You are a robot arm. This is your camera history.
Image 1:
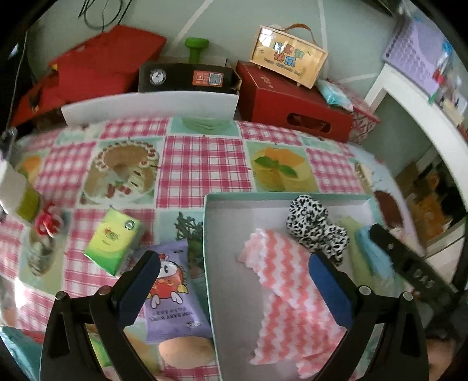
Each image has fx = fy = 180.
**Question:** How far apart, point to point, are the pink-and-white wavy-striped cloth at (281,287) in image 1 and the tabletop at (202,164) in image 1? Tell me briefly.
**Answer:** approx 18.3 cm

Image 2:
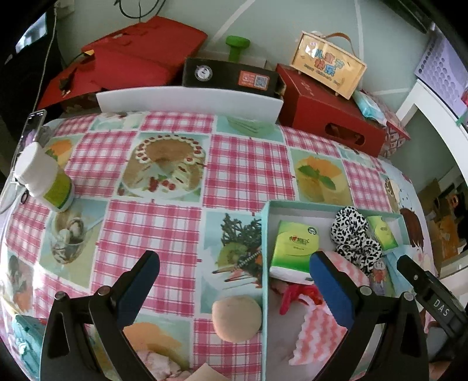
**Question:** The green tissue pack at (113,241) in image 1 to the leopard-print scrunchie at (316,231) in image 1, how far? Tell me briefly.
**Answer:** Straight line: 22.3 cm.

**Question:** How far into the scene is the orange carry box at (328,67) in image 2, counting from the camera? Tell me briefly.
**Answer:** Roughly 33.8 cm.

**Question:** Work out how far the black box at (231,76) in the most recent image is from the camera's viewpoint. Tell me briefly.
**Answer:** Around 27.2 cm.

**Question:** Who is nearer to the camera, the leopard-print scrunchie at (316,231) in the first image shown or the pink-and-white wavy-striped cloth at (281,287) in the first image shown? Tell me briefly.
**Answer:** Should be the pink-and-white wavy-striped cloth.

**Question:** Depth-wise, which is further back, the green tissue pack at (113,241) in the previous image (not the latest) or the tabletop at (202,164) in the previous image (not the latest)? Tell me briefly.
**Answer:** The tabletop is farther.

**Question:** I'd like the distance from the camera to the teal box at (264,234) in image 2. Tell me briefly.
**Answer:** About 17.7 cm from the camera.

